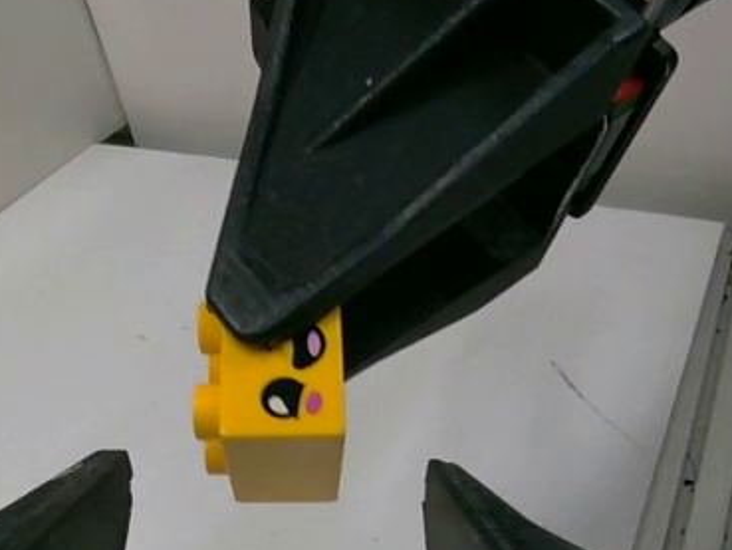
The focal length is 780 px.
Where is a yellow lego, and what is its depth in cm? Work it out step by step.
Pixel: (270, 419)
Edges: (195, 403), (344, 403)
Span in pixels = 344 − 195 = 149 px
Actual span ≈ 2.4 cm
Distance = focal length × actual span ÷ span in pixels = 780 × 2.4 ÷ 149 = 12.6 cm
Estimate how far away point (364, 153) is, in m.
0.128
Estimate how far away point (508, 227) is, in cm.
17.4
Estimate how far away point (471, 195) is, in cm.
12.9
